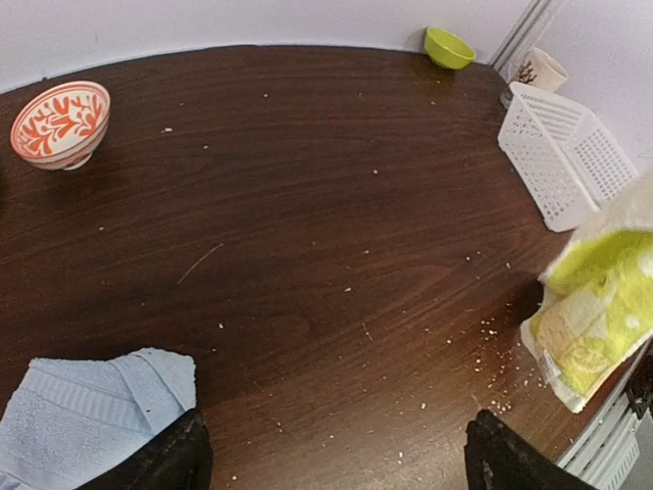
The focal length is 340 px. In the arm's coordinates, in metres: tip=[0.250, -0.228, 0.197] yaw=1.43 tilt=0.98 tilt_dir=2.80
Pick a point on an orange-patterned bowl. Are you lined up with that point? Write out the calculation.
Orange-patterned bowl: pixel (57, 132)
Spot straight below the gripper: (273, 434)
Offset right in the image ≈ -0.284 m
Offset up in the image ≈ 0.259 m
Image right, in the arm's axes = (cos(yaw), sin(yaw)) = (cos(1.43), sin(1.43)) = (0.140, 0.990)
Image up, in the arm's axes = (-sin(yaw), cos(yaw)) = (-0.990, 0.140)
Move = offset right × image right + offset up × image up = -0.284 × (0.140, 0.990) + 0.259 × (-0.990, 0.140) = (-0.296, -0.245) m
Goal = tip + move = (0.250, -0.228) + (-0.296, -0.245) = (-0.046, -0.473) m
Length of the move = √((-0.296)² + (-0.245)²) = 0.384 m
Lined up (within 0.02 m)? 0.384 ≥ 0.02, so no
